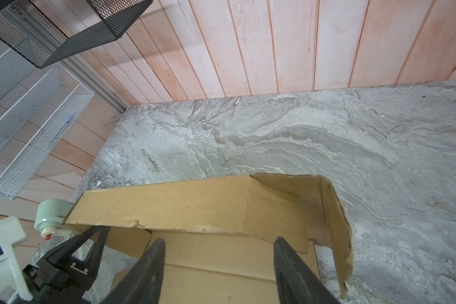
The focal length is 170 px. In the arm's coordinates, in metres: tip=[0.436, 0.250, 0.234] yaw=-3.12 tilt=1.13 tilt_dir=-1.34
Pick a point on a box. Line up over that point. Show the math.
Box: at (219, 220)
Where the gripper would land: (273, 266)
Gap right in the picture: about -0.011 m
Gap up in the picture: about 0.021 m
Picture right, in the arm's axes = (cos(yaw), sin(yaw)) = (cos(-3.12), sin(-3.12)) = (-1.000, -0.022)
Picture up, in the arm's axes = (-sin(yaw), cos(yaw)) = (0.022, -1.000)
Move = gap right * picture right + gap up * picture up = -0.011 * (-1.000, -0.022) + 0.021 * (0.022, -1.000) = (0.011, -0.021) m
New position = tip + move = (0.436, 0.250) + (0.011, -0.021) = (0.447, 0.229) m
Distance to move = sqrt(0.011^2 + (-0.021)^2) = 0.024 m
Already lined up (within 0.02 m)? 0.024 >= 0.02, so no
